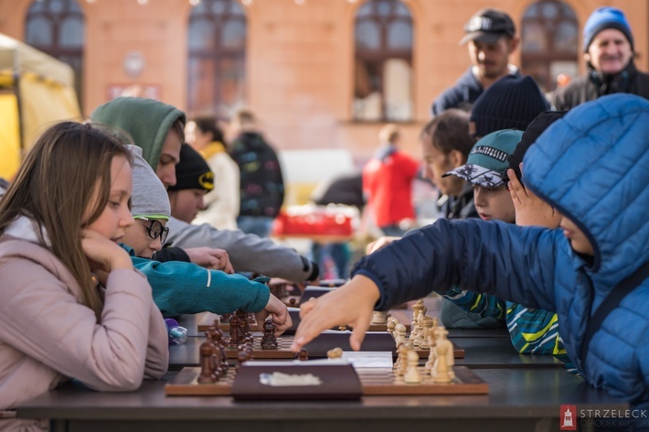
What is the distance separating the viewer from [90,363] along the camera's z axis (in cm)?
221

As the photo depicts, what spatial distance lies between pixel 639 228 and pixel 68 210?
1255 millimetres

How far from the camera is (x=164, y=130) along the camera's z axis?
4004 millimetres

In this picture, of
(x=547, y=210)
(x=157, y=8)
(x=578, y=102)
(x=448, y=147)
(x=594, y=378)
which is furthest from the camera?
(x=157, y=8)

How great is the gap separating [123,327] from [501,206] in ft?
5.14

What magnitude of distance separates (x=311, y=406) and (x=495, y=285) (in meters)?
0.63

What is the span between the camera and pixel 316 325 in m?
2.20

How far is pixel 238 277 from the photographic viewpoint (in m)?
3.04

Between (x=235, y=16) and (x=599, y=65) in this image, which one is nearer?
(x=599, y=65)

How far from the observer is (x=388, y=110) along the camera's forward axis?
74.2 feet

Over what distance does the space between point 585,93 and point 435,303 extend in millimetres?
2082

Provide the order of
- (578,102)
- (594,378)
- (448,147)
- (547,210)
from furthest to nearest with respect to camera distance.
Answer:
(578,102) > (448,147) > (547,210) > (594,378)

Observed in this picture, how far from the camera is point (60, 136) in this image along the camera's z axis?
8.37 ft

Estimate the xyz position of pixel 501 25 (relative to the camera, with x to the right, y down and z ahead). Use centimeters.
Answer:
(102, -110, 618)

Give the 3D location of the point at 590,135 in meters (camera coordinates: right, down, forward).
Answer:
(0.55, -0.17, 2.24)

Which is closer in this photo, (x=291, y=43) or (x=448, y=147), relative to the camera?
(x=448, y=147)

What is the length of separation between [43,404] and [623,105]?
1.33 meters

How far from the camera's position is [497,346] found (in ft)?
9.85

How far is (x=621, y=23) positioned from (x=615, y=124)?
4353 mm

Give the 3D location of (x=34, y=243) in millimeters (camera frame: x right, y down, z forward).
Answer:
(-650, 62, 2409)

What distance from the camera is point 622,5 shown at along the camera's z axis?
70.1ft

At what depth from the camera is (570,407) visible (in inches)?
80.2

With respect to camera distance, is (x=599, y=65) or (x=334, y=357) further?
(x=599, y=65)
